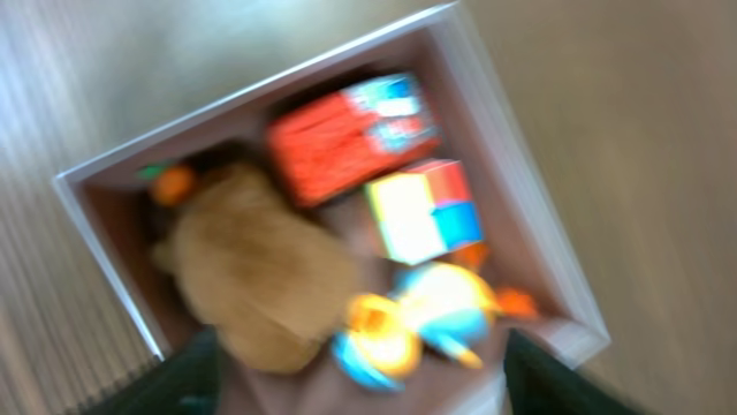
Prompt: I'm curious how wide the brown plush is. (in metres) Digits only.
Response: 0.065

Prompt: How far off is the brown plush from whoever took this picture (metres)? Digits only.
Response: 0.179

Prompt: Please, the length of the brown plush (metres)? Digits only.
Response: 0.098

